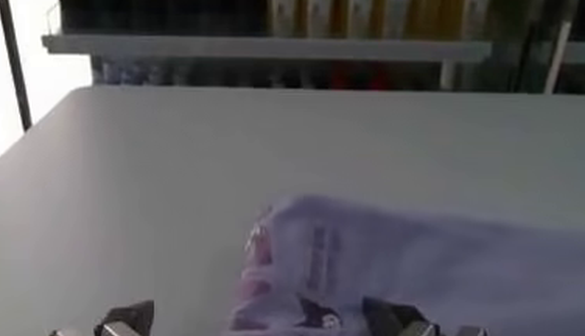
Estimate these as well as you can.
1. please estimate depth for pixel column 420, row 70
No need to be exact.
Approx. 1281 millimetres
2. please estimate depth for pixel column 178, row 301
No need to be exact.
Approx. 265 millimetres
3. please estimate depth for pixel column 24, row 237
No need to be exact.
Approx. 302 millimetres
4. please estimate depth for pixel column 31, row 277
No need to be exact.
Approx. 273 millimetres
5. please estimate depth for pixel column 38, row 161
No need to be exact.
Approx. 385 millimetres
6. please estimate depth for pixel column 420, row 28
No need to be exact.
Approx. 1054 millimetres
